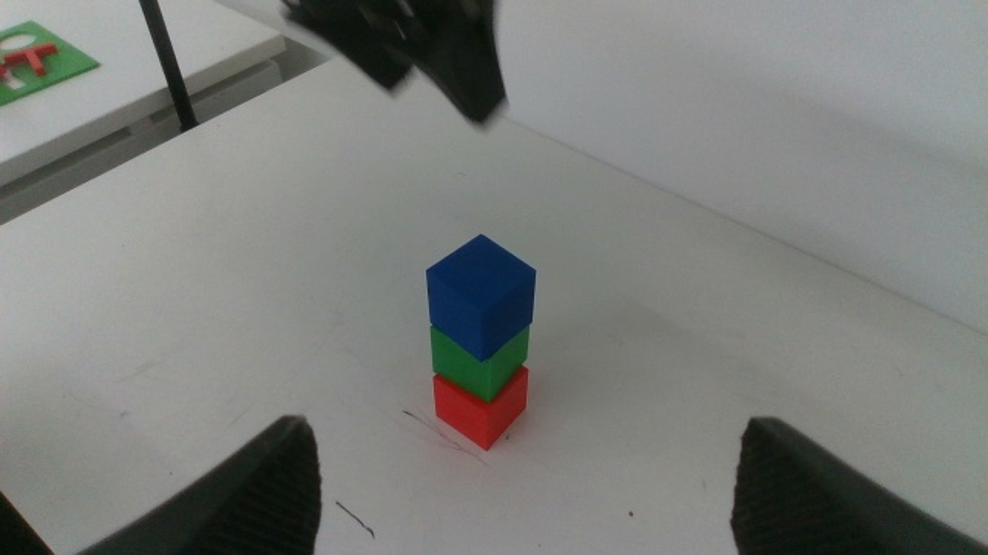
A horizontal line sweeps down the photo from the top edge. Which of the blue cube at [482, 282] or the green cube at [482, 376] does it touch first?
The blue cube

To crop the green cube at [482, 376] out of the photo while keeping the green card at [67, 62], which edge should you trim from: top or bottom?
Bottom

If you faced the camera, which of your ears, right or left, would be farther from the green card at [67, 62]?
Left

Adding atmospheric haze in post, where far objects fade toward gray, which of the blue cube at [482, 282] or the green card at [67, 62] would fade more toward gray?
The green card

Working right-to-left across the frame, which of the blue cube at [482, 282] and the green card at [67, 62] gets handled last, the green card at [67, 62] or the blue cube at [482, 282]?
The green card

